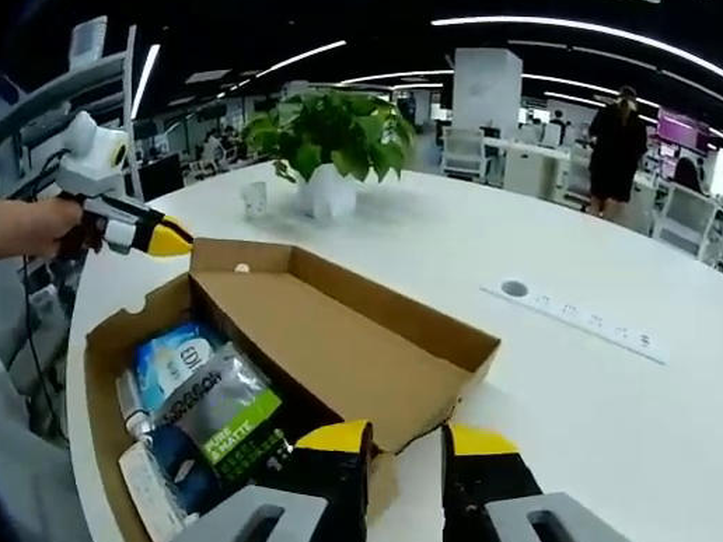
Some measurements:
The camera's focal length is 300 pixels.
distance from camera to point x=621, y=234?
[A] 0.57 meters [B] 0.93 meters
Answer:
[A] 0.57 meters
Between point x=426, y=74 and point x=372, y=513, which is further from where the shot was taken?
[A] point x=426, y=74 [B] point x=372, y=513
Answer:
[A] point x=426, y=74
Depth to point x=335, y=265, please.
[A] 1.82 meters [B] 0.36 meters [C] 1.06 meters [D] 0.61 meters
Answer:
[B] 0.36 meters
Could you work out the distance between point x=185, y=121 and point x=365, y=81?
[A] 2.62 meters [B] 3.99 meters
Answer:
[B] 3.99 meters
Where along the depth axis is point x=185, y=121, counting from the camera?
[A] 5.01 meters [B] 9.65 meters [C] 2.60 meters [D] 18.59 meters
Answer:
[A] 5.01 meters
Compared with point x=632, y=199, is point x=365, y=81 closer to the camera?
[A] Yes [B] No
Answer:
[B] No
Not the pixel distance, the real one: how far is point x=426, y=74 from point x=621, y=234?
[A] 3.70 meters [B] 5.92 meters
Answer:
[B] 5.92 meters
